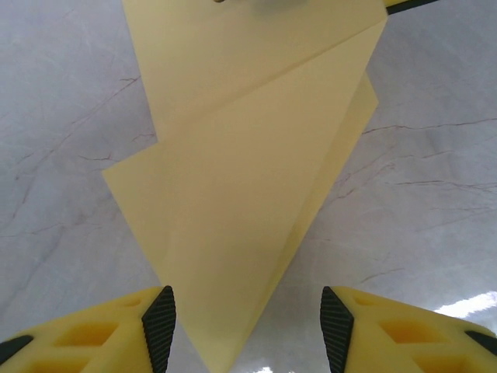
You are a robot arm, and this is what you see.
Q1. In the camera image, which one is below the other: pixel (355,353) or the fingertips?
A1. In the camera image, pixel (355,353) is below the fingertips.

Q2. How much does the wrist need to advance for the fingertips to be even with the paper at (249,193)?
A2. The forward distance from the fingertips along the approach axis to the paper at (249,193) is 2.0 in.

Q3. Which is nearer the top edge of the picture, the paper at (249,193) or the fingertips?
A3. The paper at (249,193) is closer to the top edge than the fingertips.

